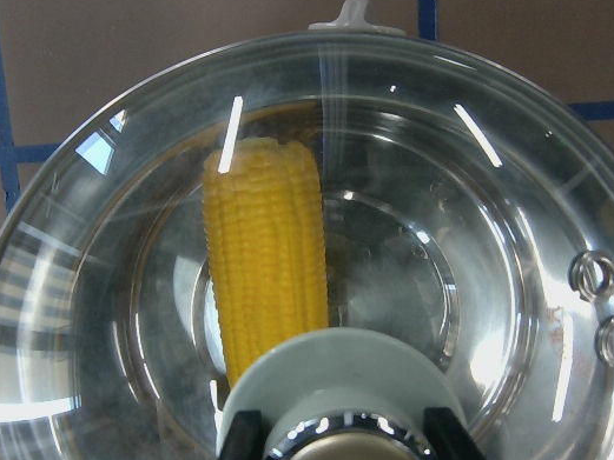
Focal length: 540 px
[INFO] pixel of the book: Not visible
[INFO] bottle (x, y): Can't see any bottle
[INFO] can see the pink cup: No
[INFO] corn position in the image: x=269, y=259
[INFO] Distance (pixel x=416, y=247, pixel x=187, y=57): 16.1 cm
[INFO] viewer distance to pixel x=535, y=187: 20.0 cm
